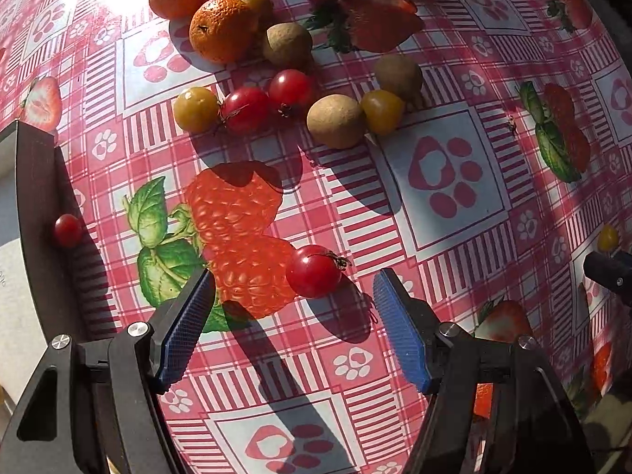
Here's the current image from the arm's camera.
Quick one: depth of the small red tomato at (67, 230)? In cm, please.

11.4 centimetres

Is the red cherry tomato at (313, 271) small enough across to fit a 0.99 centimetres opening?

No

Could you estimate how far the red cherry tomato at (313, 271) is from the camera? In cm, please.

10.7 centimetres

